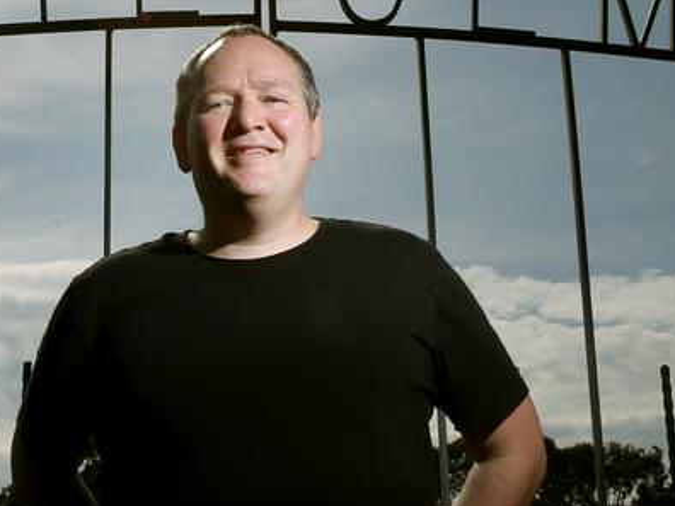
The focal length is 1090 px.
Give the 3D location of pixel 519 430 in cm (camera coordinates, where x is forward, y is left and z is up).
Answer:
(165, -27, -26)

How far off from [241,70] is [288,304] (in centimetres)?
38

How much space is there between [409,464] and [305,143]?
51cm

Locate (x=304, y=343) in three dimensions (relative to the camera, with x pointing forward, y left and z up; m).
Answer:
(1.49, 0.05, -0.12)

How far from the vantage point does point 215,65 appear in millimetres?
1659

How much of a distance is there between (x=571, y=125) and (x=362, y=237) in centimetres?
280

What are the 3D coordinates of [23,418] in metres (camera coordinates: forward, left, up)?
(1.67, 0.48, -0.25)

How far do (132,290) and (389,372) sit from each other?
389mm

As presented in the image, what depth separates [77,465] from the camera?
170 cm

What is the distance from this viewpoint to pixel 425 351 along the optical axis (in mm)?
1571

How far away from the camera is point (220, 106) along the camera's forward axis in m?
1.63

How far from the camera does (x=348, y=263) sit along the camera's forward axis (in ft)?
5.20

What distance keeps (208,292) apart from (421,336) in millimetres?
309

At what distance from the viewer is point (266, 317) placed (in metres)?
1.51

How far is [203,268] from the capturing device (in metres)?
1.58

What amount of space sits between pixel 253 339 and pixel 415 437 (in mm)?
265

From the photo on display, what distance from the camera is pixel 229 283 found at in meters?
1.55

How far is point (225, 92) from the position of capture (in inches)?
64.6
